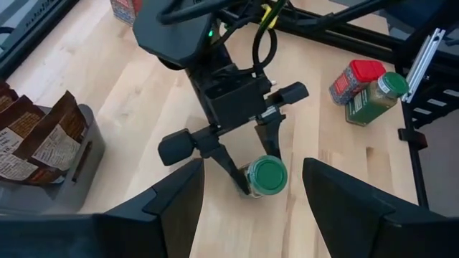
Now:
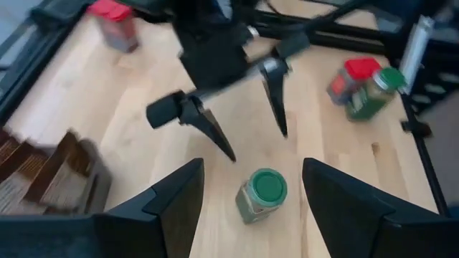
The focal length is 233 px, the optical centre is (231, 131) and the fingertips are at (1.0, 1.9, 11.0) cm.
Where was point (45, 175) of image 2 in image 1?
[38, 135]
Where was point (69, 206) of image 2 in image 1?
[60, 167]
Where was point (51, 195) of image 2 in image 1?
[42, 153]
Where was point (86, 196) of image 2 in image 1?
[77, 161]
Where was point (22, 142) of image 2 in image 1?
[22, 96]
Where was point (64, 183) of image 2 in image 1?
[56, 145]
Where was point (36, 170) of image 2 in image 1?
[30, 128]
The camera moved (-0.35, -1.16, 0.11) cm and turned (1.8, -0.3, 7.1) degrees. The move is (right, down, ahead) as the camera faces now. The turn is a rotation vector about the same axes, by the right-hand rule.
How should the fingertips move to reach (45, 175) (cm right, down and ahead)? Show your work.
In image 1: (38, 135)
Lens distortion: small, but the shift is too small to rely on once the turn is undone
Depth: about 22.6 cm
Right of the camera: about -18.3 cm
Down from the camera: about 4.4 cm
Offset = (right, down, depth) - fingertips = (-18.3, 4.4, 22.6) - (1.0, 1.9, 11.0) = (-19.3, 2.5, 11.6) cm
Between the fingers? no
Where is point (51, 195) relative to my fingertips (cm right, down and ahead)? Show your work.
In image 1: (42, 153)
Lens distortion: small
Corrected for the turn = (42, 153) rotated by (-1.8, 0.3, -7.1) degrees = (48, 183)
Parallax in y = 183 - 195 = -12 px
Pixels from centre = 183 - 131 = 52 px
Depth = (focal length * move down - pixels from centre * move ahead) / parallax = (233 * (-1.16) - 52 * 0.11) / (-12) = (-270.28 - 5.72) / (-12) = -276 / (-12) = 23.0 cm
Right of the camera: about -18.0 cm
Down from the camera: about 6.4 cm
Offset = (right, down, depth) - fingertips = (-18.0, 6.4, 23.0) - (1.0, 1.9, 11.0) = (-19.0, 4.5, 12.0) cm
Between the fingers? no
